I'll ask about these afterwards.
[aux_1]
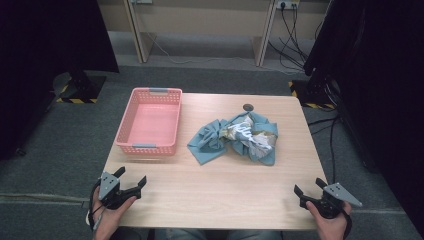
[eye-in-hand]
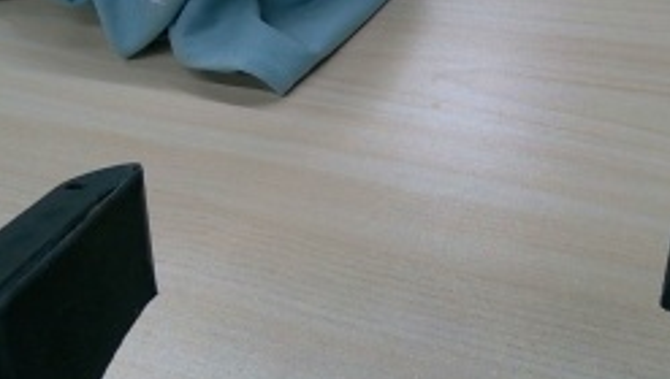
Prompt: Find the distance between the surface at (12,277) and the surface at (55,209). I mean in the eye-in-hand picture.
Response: 16 mm.

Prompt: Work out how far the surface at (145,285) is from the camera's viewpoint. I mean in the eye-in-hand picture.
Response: 94 mm.

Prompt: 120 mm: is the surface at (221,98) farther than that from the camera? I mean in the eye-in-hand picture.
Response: Yes.

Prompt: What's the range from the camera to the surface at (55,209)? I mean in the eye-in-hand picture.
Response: 80 mm.

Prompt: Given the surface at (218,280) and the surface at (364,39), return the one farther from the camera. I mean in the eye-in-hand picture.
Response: The surface at (364,39).

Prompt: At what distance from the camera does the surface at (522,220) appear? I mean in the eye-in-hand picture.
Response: 169 mm.

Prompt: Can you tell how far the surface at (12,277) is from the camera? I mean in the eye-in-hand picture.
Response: 65 mm.

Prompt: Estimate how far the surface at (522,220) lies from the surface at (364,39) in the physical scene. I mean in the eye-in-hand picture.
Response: 116 mm.

